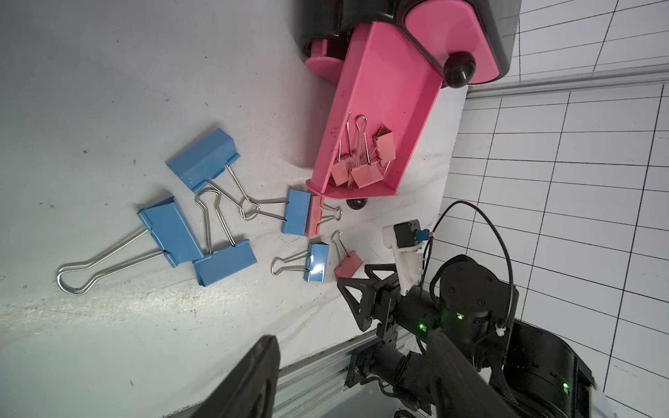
### Cutting a strip off one side of this photo to lose the salmon-pink clip at (x=349, y=264) but keep the black knob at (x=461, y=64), which side should I cut, left or right?
Left.

### If I exchange the positions of the small blue clip at (x=198, y=164) and the salmon-pink clip at (x=349, y=264), which way does the small blue clip at (x=198, y=164) travel in this photo, left or right?
Right.

### If the arm must grab whichever item is horizontally nearer the left edge of the image, which does it take, the black knob or the small blue clip at (x=198, y=164)?
The small blue clip.

### If a background remover erased everything farther away than the nearer of the black knob and the salmon-pink clip at (x=349, y=264), would the black knob be erased?
No.

### Suppose the lens is sharp at the distance of the black knob. Is the salmon-pink clip at (x=349, y=264) blurry from being behind the focus or in front of the focus?
Behind the focus.

